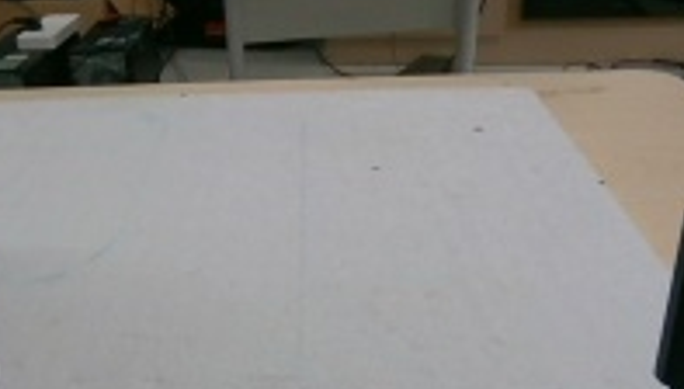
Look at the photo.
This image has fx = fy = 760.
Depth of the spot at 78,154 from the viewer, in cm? 40.4
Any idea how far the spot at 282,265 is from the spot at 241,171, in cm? 9.3
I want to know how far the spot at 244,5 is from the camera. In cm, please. 189.5
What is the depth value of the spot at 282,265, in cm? 30.3
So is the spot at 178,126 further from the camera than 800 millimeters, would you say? no
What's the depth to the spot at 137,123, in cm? 44.8
